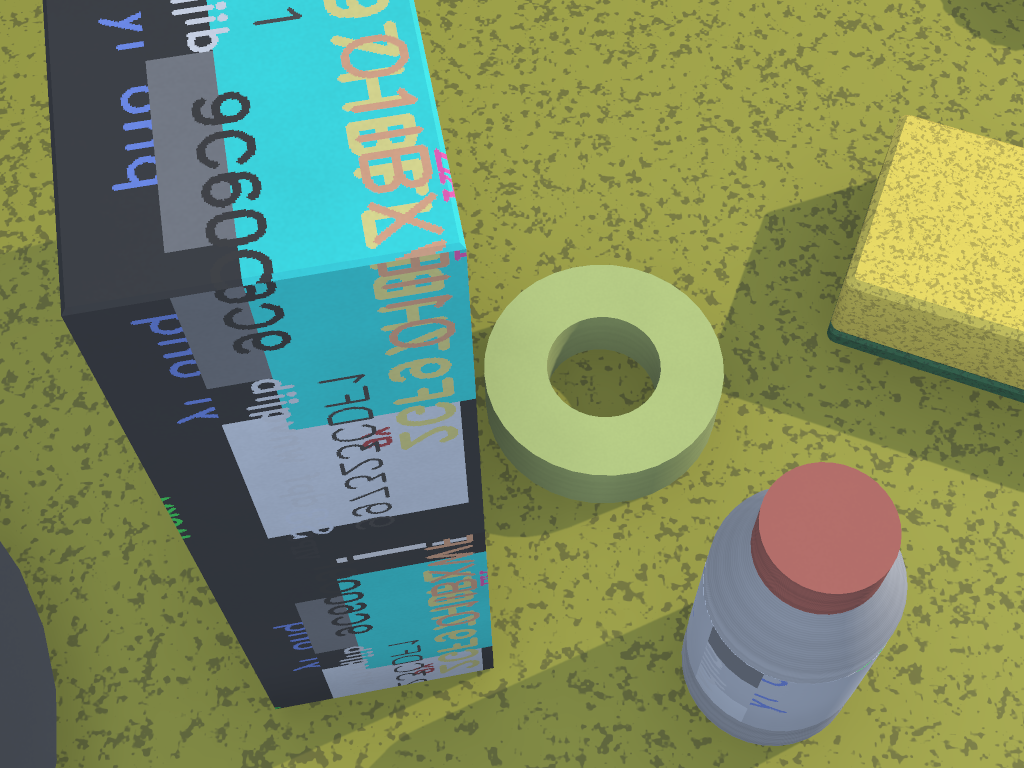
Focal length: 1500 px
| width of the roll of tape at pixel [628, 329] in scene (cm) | 6.6 |
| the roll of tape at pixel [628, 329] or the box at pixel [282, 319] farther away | roll of tape |
